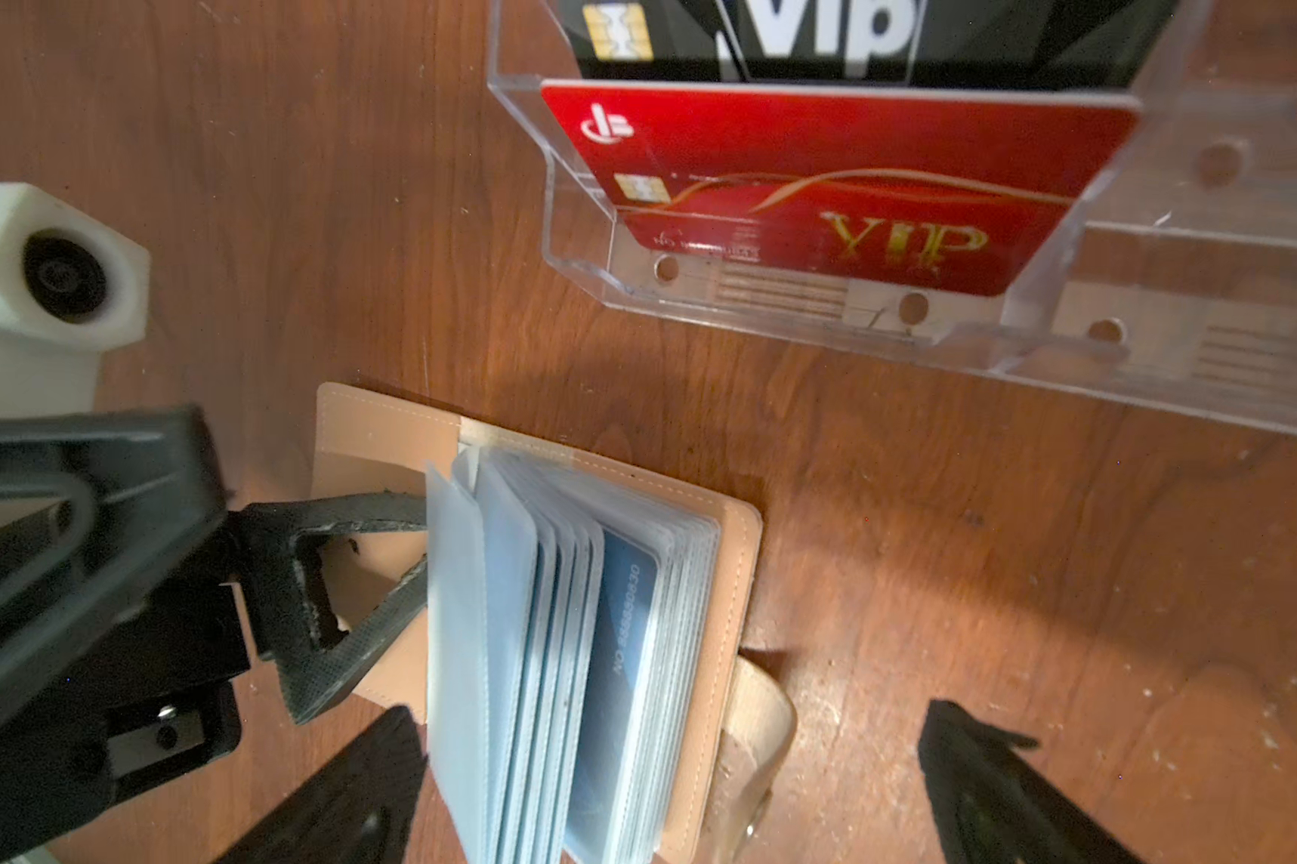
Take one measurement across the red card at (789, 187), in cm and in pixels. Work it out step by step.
True size ~ 8.2 cm
Edges: (600, 183), (1078, 195)
Size in pixels = sqrt((1078 - 600)**2 + (195 - 183)**2) = 478 px
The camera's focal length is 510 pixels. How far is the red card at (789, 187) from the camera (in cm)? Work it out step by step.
Depth = focal length * true size / size in pixels = 510 * 8.2 / 478 = 8.7 cm
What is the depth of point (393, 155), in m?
0.165
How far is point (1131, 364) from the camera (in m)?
0.103
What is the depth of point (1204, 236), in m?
0.097
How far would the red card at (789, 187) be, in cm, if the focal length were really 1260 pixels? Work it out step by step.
Depth = focal length * true size / size in pixels = 1260 * 8.2 / 478 = 21.6 cm
